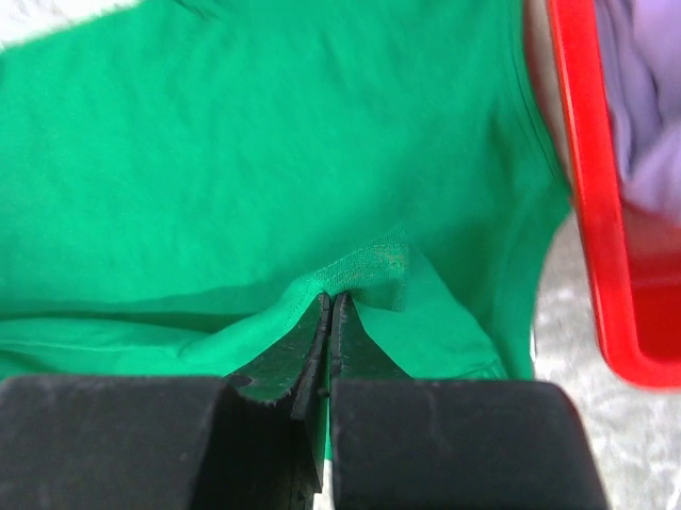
[request] Which of these two is further from the camera: the point at (124, 114), the point at (527, 232)?
A. the point at (124, 114)
B. the point at (527, 232)
[reply] A
[request] How far from the camera would you say the point at (175, 335) is?
A. 333 millimetres
B. 573 millimetres
C. 193 millimetres
[reply] A
[request] Camera distance of the point at (627, 54)?
A. 238 millimetres
B. 164 millimetres
[reply] B
[request] the depth at the point at (42, 368)?
A. 1592 millimetres
B. 379 millimetres
C. 185 millimetres
D. 777 millimetres
[reply] B
